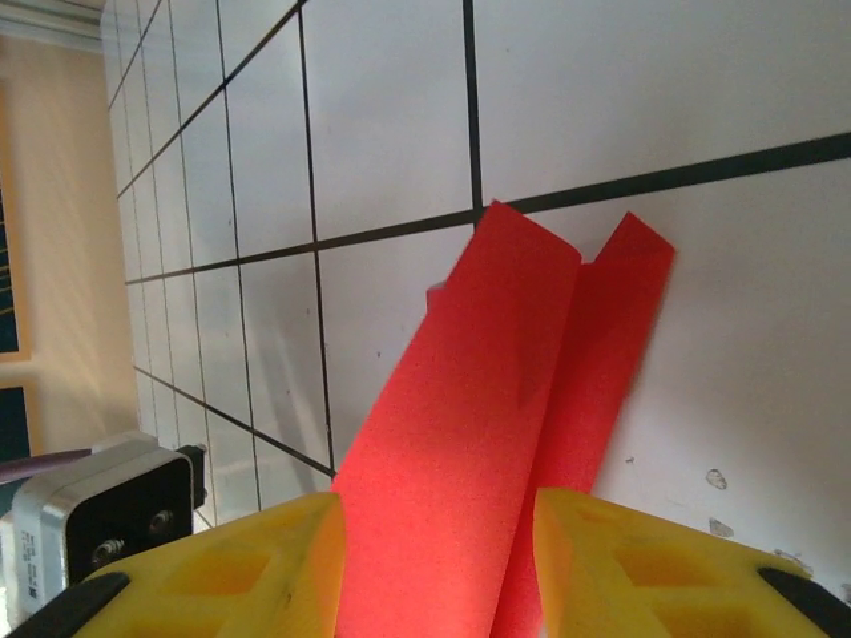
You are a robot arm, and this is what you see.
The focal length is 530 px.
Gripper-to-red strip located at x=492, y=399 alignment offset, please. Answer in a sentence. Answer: Shift 12 millimetres right and 10 millimetres up.
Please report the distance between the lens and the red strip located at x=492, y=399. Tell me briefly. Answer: Somewhere near 109 millimetres.
